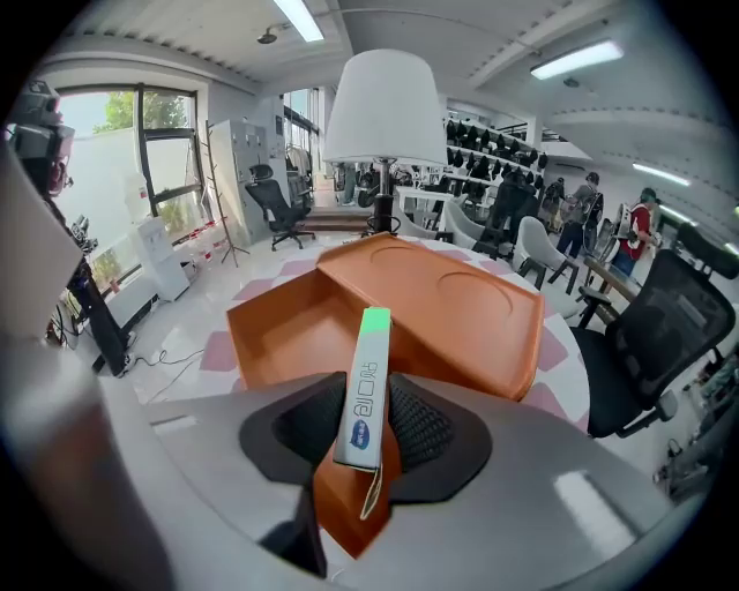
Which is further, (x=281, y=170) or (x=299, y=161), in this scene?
(x=299, y=161)

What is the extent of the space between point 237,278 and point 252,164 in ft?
6.371

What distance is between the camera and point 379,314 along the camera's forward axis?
12.8cm

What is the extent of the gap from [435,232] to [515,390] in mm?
918

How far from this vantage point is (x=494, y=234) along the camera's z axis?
112.9 cm

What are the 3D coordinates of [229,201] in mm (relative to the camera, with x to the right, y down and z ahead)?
(-2109, -1334, 1996)

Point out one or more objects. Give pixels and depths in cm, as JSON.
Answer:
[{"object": "small package", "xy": [366, 368], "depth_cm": 10.2}, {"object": "orange container", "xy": [282, 341], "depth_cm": 19.4}]

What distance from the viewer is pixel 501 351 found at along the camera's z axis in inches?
4.34

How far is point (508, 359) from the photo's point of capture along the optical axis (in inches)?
4.09

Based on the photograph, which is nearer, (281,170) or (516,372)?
(516,372)

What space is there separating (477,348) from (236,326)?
23.9 cm

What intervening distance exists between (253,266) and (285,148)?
2930mm

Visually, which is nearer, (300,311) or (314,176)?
(300,311)

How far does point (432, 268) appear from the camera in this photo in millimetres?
204

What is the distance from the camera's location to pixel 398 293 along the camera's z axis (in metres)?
0.168

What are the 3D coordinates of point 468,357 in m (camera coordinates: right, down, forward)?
(0.070, 0.048, 0.110)

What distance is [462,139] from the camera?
195.8cm

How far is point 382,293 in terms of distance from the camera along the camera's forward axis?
0.169 m
